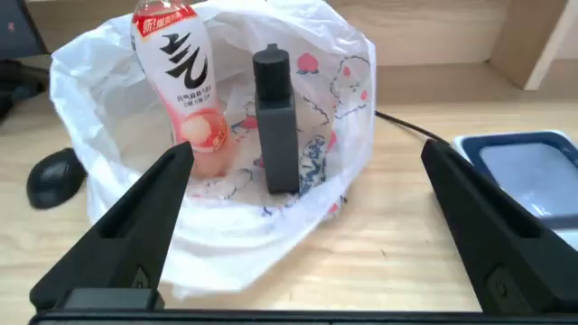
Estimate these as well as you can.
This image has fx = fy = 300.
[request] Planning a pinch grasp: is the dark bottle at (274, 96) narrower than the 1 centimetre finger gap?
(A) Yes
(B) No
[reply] (B) No
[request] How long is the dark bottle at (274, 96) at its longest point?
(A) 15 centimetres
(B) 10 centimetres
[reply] (A) 15 centimetres
